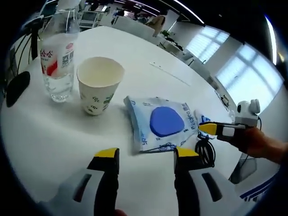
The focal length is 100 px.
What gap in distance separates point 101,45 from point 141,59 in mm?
195

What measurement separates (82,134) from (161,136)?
0.15 metres

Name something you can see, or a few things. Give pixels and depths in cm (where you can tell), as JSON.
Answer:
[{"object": "clear water bottle", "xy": [55, 54]}, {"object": "paper cup", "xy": [94, 85], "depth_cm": 9.0}, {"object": "coiled black cable", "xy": [205, 150]}]

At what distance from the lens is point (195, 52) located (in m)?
3.09

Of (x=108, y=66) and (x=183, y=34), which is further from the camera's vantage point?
(x=183, y=34)

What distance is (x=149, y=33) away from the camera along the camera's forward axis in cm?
81.1

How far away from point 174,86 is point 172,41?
3398 mm

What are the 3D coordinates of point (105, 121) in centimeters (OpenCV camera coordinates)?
(-7.1, 2.4, 15.3)

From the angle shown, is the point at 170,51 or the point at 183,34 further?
the point at 183,34

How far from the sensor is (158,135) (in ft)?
0.60

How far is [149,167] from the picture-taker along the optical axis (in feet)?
0.46

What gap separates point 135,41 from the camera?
573 millimetres

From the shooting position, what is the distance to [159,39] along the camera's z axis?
247.1 centimetres

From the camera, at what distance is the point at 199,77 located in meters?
1.02

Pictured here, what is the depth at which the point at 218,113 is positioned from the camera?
0.59 meters

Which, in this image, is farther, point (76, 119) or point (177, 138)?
point (177, 138)

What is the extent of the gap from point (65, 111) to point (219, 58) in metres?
3.61

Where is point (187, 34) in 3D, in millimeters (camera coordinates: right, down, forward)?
(2122, -3797, 3561)
